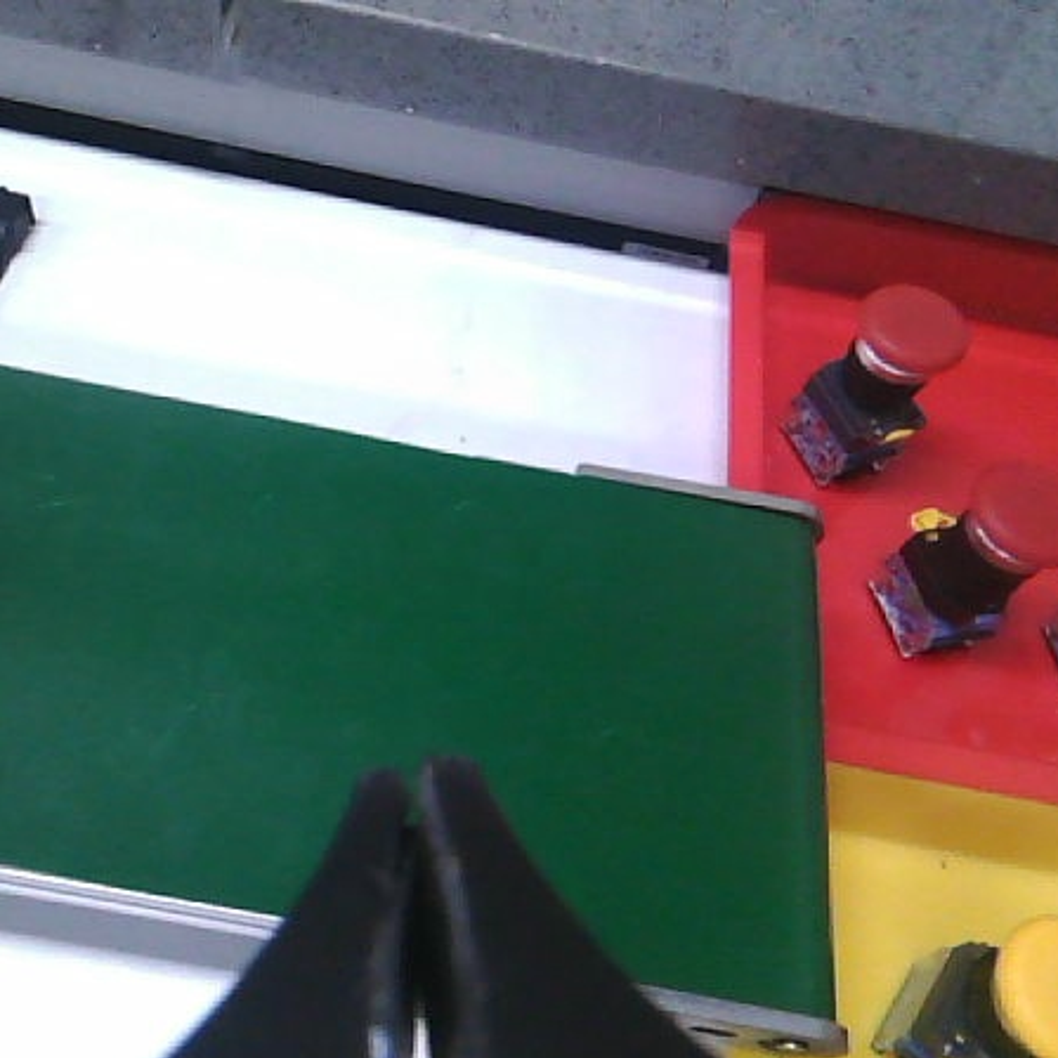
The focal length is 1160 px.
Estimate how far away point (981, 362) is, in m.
0.494
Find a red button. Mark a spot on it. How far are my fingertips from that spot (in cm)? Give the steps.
Where the fingertips would meet: pixel (436, 859), depth ≈ 11.7 cm
Red button: pixel (915, 329), depth ≈ 39.3 cm
Forward = object depth - fingertip depth = 39.3 - 11.7 = 27.6 cm
Right of the fingertips ≈ 16.8 cm
Down from the fingertips ≈ -10.3 cm
Total distance = √(forward² + right² + down²) = √(27.6² + 16.8² + (-10.3)²) = 33.9 cm
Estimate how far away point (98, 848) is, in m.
0.285
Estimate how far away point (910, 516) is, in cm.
44.6
